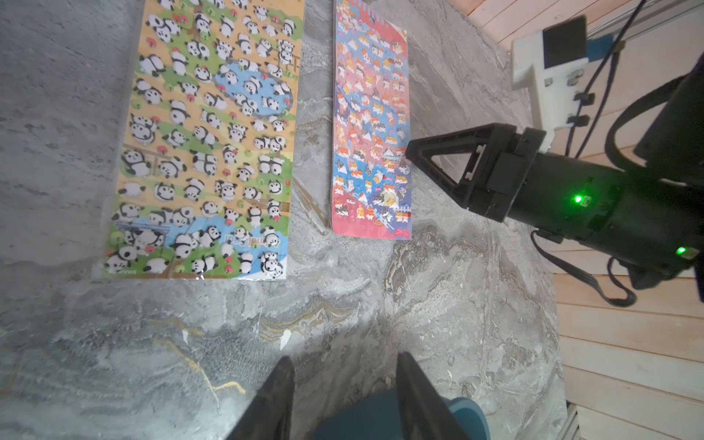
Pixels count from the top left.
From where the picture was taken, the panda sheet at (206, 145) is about 15.5cm away.
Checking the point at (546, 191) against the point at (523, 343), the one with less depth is the point at (546, 191).
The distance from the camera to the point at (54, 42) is 12.0cm.
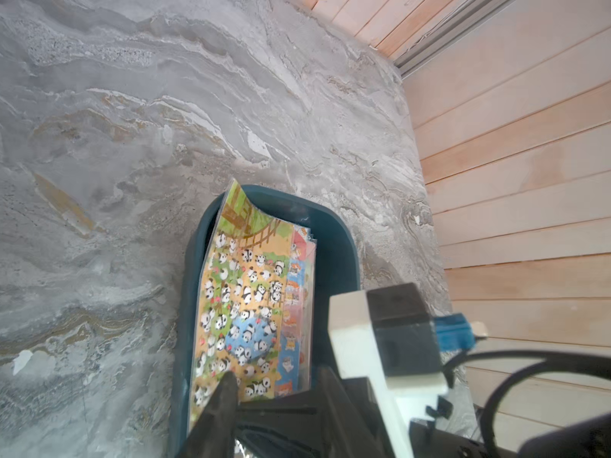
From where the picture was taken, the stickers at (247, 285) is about 20.2cm away.
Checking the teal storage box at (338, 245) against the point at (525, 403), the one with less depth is the teal storage box at (338, 245).
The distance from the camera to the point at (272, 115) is 30.9cm.
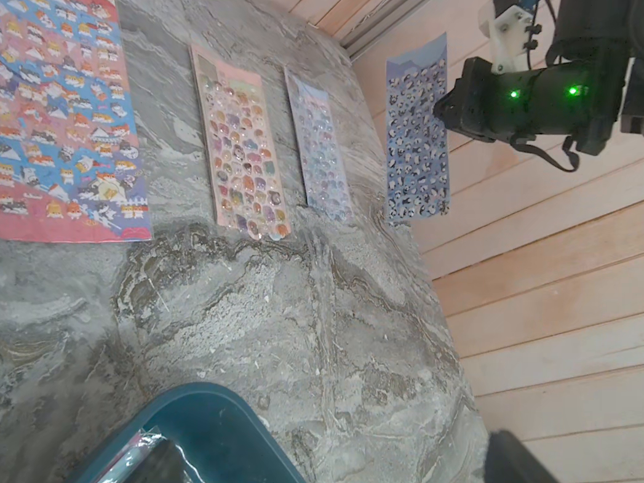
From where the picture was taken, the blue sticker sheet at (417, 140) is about 45.6cm away.
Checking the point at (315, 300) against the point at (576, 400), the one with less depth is the point at (315, 300).
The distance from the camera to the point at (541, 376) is 65.7cm.
